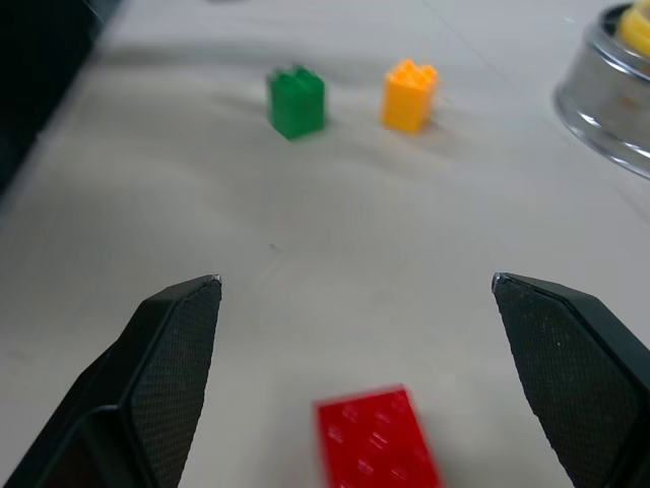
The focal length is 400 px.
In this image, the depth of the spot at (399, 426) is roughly 5 inches.
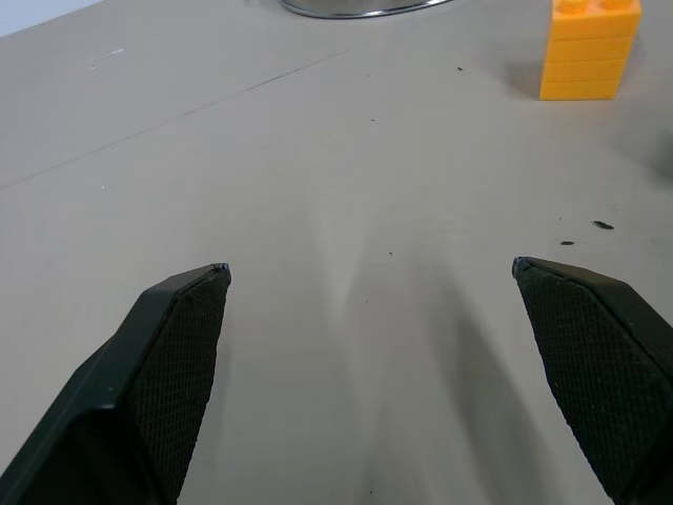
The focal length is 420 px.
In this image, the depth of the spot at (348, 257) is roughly 6 inches.
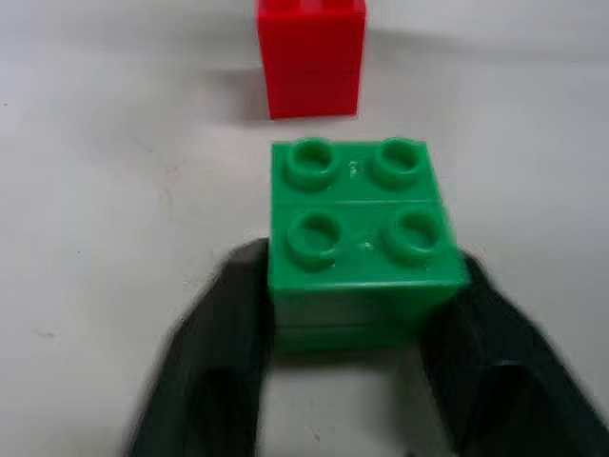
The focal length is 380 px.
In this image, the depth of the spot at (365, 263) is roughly 3 inches.
